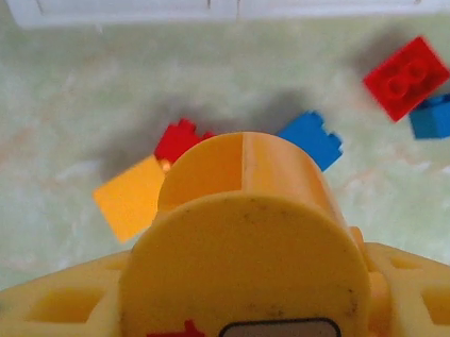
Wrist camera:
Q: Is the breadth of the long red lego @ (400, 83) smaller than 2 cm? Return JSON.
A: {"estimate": false}
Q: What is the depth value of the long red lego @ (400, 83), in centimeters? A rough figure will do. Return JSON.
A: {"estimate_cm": 25}
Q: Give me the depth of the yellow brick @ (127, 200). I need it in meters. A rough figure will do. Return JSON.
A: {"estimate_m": 0.22}
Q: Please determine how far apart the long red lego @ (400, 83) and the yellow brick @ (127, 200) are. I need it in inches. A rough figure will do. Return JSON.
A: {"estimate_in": 7}
